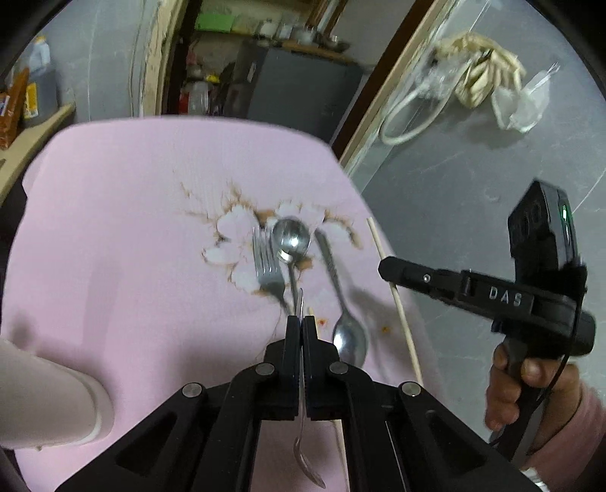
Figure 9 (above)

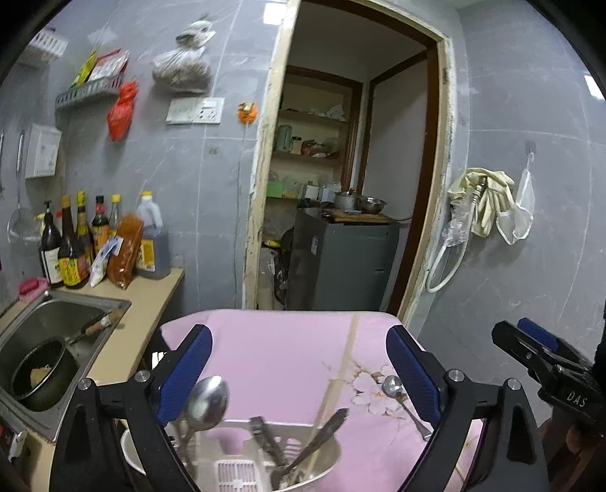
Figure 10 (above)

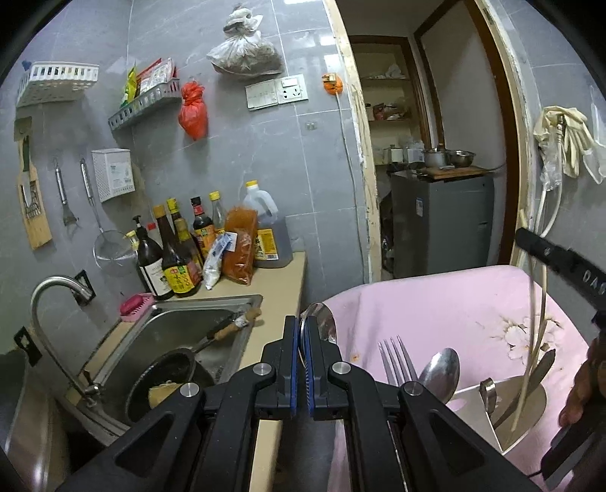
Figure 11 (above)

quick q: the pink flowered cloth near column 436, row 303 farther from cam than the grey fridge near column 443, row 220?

no

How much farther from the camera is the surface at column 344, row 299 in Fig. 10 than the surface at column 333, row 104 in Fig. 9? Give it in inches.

16.0

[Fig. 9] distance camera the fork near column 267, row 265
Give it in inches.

8.8

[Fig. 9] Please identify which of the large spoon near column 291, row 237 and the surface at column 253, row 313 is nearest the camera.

surface at column 253, row 313

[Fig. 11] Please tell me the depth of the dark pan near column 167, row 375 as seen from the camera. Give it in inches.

17.7

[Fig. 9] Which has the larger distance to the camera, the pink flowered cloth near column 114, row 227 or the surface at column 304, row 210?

surface at column 304, row 210

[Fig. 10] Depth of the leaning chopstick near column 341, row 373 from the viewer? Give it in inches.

15.9

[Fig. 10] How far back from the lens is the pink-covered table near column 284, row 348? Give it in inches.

17.2

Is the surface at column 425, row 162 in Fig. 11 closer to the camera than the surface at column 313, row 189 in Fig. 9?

no

